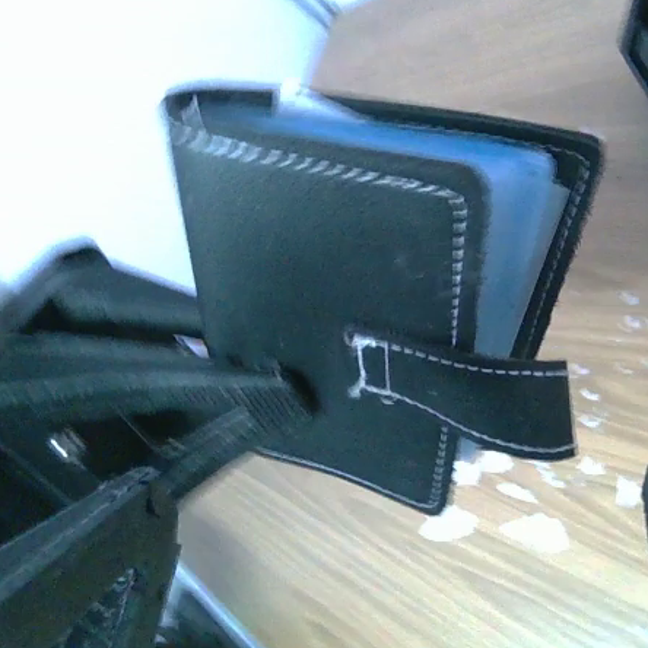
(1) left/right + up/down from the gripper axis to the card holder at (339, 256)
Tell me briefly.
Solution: Move 1.4 centimetres left and 3.1 centimetres up.
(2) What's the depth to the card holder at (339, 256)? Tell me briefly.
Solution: Maybe 11.0 centimetres.
